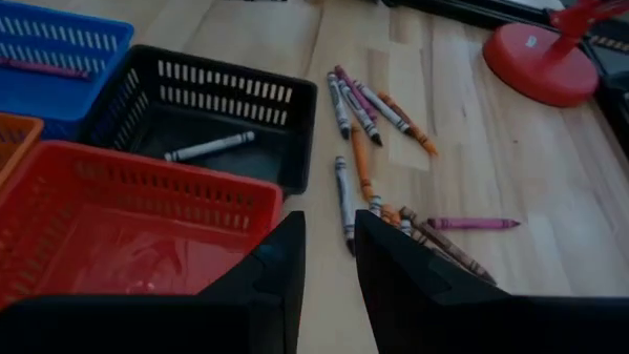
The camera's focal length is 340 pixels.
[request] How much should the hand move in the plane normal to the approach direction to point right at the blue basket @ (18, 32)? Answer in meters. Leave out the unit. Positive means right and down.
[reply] -0.248, -0.062
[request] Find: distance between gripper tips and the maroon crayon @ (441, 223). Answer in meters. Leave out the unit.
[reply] 0.214
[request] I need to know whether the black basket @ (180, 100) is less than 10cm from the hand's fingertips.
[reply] no
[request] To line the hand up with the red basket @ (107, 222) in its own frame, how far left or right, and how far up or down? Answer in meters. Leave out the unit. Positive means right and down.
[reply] -0.144, 0.065
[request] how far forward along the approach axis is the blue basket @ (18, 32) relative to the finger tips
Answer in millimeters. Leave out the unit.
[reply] 213
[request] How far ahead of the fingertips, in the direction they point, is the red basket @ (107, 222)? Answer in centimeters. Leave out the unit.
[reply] 11.5
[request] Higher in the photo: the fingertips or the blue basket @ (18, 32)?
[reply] the blue basket @ (18, 32)
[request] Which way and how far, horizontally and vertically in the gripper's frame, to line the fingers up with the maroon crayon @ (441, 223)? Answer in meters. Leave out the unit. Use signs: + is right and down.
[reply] 0.112, 0.091
